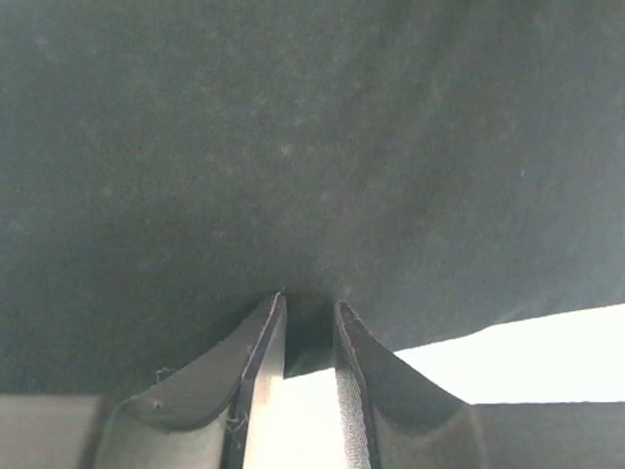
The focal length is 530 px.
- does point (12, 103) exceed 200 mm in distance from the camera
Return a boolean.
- False
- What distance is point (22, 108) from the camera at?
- Somewhere near 113 mm.
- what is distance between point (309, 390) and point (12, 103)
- I'd say 110 mm.
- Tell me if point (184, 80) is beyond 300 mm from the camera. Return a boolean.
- False
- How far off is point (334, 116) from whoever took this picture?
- Depth: 140 mm.
